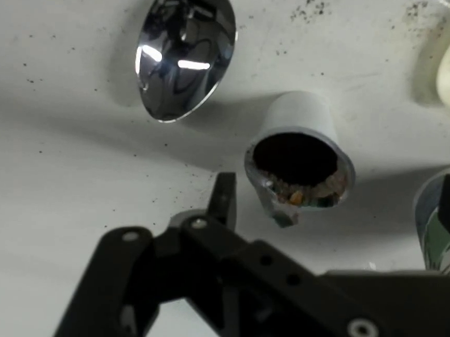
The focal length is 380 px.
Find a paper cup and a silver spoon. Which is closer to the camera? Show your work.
Paper cup: at (298, 165), depth: about 19.1 cm
Silver spoon: at (187, 38), depth: about 15.5 cm
Compare the depths: 15.5 < 19.1
Closer: silver spoon
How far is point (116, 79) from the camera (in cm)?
19.8
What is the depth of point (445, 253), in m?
0.19
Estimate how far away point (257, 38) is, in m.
0.18
